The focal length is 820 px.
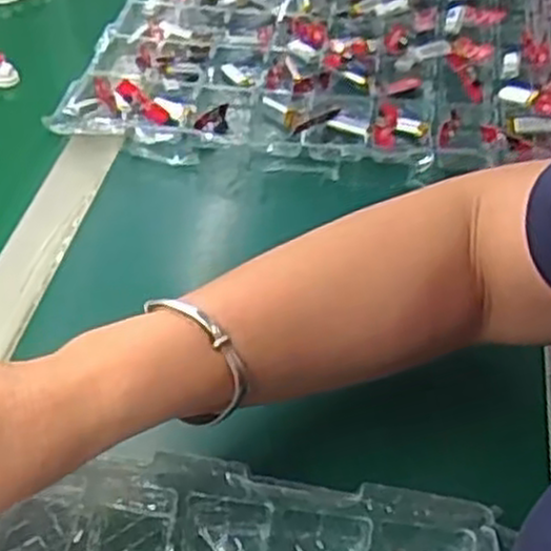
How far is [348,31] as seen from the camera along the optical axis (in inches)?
29.49

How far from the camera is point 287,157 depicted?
60.5 cm

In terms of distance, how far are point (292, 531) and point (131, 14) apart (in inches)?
21.07

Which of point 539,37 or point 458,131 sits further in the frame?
point 539,37

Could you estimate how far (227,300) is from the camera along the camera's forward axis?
0.365 meters

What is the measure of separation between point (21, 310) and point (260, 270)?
0.179m

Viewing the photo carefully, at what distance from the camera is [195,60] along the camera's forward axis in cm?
70.9

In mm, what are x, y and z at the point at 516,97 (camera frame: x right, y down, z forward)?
(181, -132, 660)

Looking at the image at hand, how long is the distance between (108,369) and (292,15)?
0.522m

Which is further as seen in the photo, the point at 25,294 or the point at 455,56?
the point at 455,56

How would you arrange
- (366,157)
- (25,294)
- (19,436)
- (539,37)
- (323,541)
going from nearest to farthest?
(19,436)
(323,541)
(25,294)
(366,157)
(539,37)

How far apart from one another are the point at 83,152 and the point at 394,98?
247 mm

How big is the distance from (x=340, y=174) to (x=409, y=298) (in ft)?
0.736

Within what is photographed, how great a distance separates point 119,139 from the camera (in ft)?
2.009

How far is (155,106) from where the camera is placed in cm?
63.8

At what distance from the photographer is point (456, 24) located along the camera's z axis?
762mm

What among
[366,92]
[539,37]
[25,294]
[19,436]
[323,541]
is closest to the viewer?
[19,436]

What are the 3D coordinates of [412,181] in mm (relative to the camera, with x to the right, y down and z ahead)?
(94, -63, 591)

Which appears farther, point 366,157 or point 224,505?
point 366,157

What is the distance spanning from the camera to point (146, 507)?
0.379 metres

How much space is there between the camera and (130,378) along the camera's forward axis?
33.0cm

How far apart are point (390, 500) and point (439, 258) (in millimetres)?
114

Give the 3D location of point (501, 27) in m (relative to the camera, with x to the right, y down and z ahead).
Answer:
(0.194, -0.211, 0.764)
